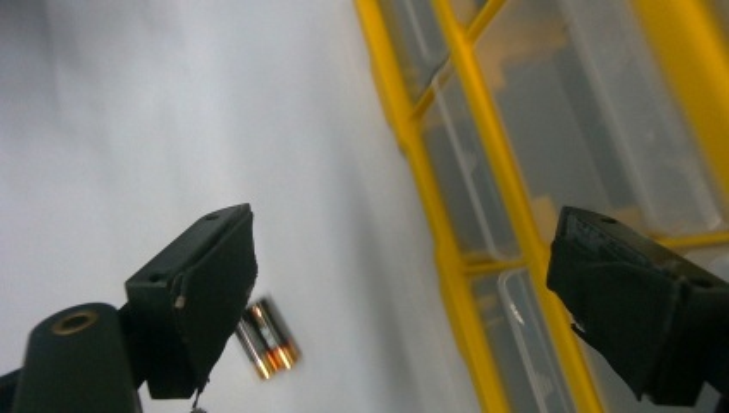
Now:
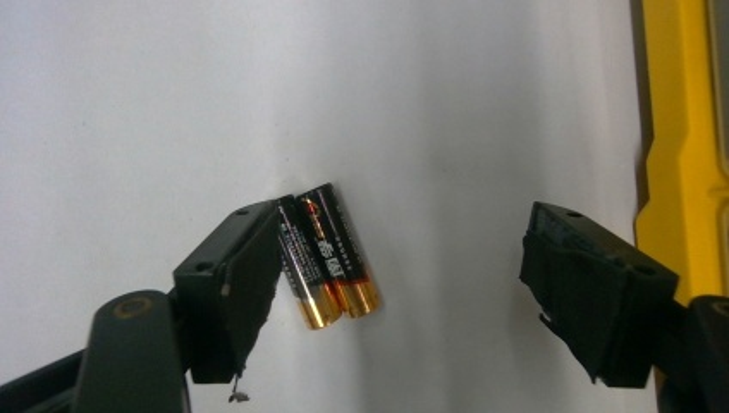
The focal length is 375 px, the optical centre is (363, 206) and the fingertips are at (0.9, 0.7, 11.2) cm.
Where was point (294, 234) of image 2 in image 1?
[247, 325]
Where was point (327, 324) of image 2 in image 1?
[271, 376]
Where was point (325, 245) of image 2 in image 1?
[264, 330]
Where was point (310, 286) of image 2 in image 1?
[258, 353]
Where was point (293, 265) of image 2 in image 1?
[247, 344]
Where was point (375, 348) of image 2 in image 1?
[302, 388]
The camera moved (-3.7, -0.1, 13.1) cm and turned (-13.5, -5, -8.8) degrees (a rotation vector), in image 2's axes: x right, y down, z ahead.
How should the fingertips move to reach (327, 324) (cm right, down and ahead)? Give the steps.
Same point in image 1: (271, 376)
Lens distortion: small
With the camera's turn undone = (271, 376) rotated by (13.5, 5, 8.8) degrees = (294, 264)
Parallax in y = 264 - 324 = -60 px
Pixels from centre = 264 - 206 = 58 px
Depth = (focal length * move down - pixels from centre * move ahead) / parallax = (375 * (-0.1) - 58 * 13.1) / (-60) = (-37.5 - 759.8) / (-60) = -797.3 / (-60) = 13.3 cm
Right of the camera = (x - centre x) * depth / focal length = (327 - 363) * 13.3 / 375 = -1.3 cm
Down from the camera = (y - centre y) * depth / focal length = (324 - 206) * 13.3 / 375 = 4.2 cm
From the fingertips = (right, down, depth) - fingertips = (-1.3, 4.2, 13.3) - (0.9, 0.7, 11.2) = (-2.2, 3.5, 2.1) cm
Between the fingers? no
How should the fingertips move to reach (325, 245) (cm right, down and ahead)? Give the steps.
Same point in image 1: (264, 330)
Lens distortion: small
With the camera's turn undone = (264, 330) rotated by (13.5, 5, 8.8) degrees = (292, 223)
Parallax in x = 292 - 325 = -33 px
Pixels from centre = 292 - 363 = -71 px
Depth = (focal length * move right - pixels from centre * move ahead) / parallax = (375 * (-3.7) - (-71) * 13.1) / (-33) = (-1387.5 - (-930.1)) / (-33) = -457.4 / (-33) = 13.9 cm
Right of the camera = (x - centre x) * depth / focal length = (325 - 363) * 13.9 / 375 = -1.4 cm
Down from the camera = (y - centre y) * depth / focal length = (245 - 206) * 13.9 / 375 = 1.4 cm
From the fingertips = (right, down, depth) - fingertips = (-1.4, 1.4, 13.9) - (0.9, 0.7, 11.2) = (-2.3, 0.7, 2.7) cm
Between the fingers? no
